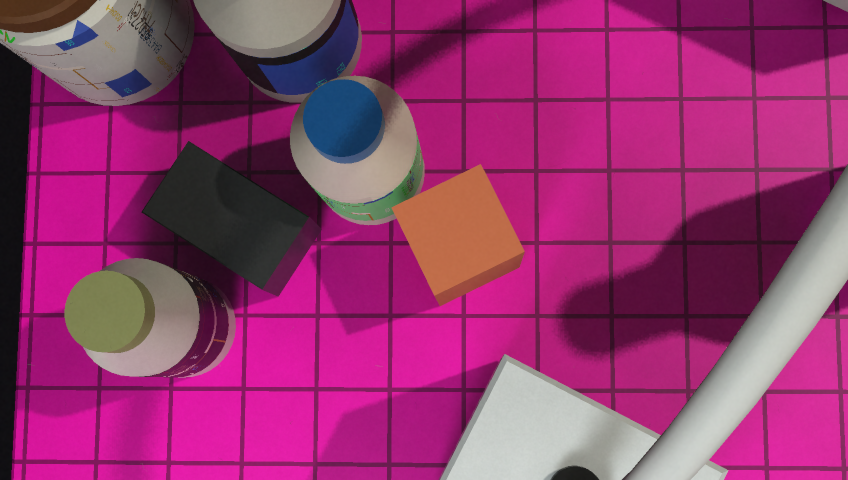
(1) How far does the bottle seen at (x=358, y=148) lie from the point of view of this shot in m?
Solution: around 0.419 m
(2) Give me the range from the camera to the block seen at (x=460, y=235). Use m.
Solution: around 0.458 m
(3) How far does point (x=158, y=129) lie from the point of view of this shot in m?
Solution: around 0.536 m
